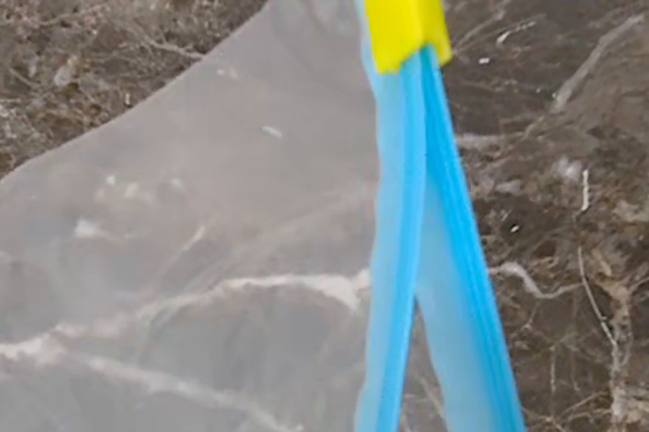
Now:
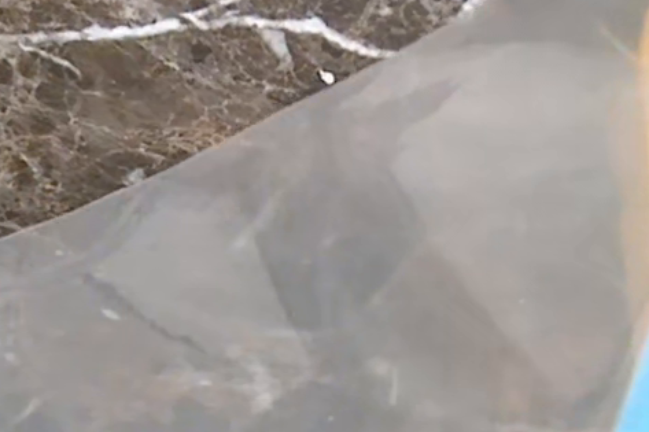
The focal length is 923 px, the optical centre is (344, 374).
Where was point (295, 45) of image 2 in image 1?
out of view
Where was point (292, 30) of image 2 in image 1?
out of view
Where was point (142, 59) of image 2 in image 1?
out of view
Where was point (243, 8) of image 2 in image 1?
out of view
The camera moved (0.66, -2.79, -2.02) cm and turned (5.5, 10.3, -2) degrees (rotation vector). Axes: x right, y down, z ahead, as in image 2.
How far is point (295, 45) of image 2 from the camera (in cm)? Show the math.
Match in image 1: out of view, so can't triangulate
Depth by eye: about 36.0 cm
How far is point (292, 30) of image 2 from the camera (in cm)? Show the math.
Match in image 1: out of view, so can't triangulate
Depth by eye: about 36.2 cm
